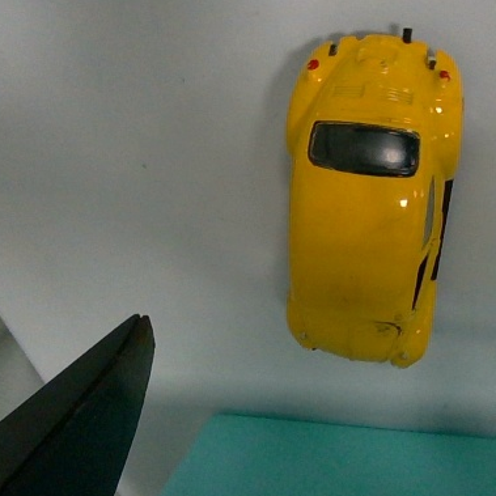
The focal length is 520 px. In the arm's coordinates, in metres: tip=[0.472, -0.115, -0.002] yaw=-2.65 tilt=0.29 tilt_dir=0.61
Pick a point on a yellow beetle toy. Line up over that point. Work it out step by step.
Yellow beetle toy: pixel (367, 216)
Going straight down, the gripper lands at: (377, 241)
Error right in the image ≈ -0.004 m
Error up in the image ≈ 0.005 m
Image right, in the arm's axes = (cos(yaw), sin(yaw)) = (cos(-2.65), sin(-2.65)) = (-0.882, -0.472)
Image up, in the arm's axes = (-sin(yaw), cos(yaw)) = (0.472, -0.882)
Move = error right · image right + error up · image up = -0.004 · (-0.882, -0.472) + 0.005 · (0.472, -0.882) = (0.006, -0.003) m
New position = tip + move = (0.472, -0.115) + (0.006, -0.003) = (0.478, -0.118) m
Distance to move = √(0.006² + (-0.003)²) = 0.007 m
Lined up to begin with (within 0.02 m)? 0.007 < 0.02, so yes
